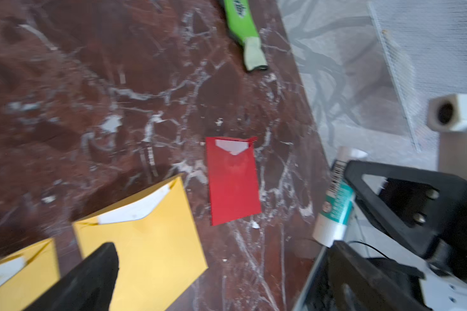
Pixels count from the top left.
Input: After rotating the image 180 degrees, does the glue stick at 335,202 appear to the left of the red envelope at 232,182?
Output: yes
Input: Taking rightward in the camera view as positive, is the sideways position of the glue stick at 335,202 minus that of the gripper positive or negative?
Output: positive
